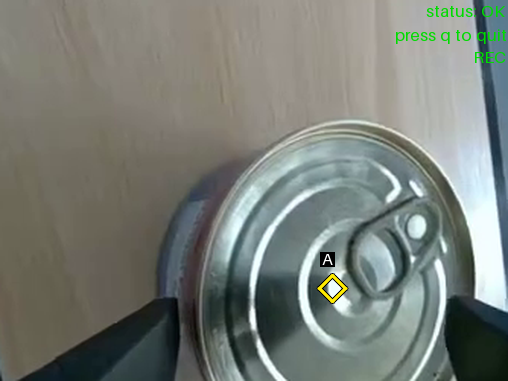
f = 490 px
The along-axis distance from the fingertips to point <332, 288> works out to 0.9 cm.
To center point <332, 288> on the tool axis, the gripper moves 0.4 cm to the right and 0.2 cm up.
